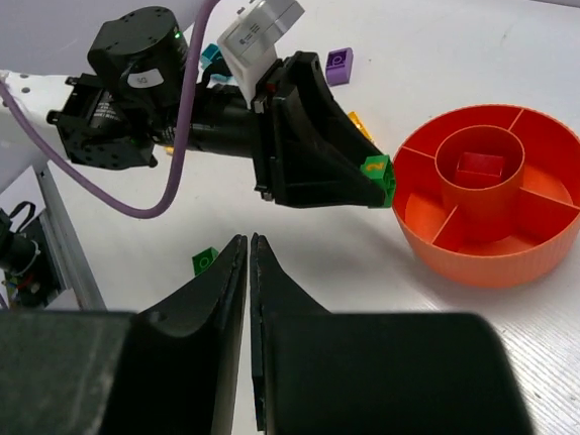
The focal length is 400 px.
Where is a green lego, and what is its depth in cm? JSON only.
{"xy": [378, 167], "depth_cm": 32.2}
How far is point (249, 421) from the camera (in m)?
0.08
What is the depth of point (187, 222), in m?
0.59
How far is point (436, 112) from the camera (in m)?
0.49
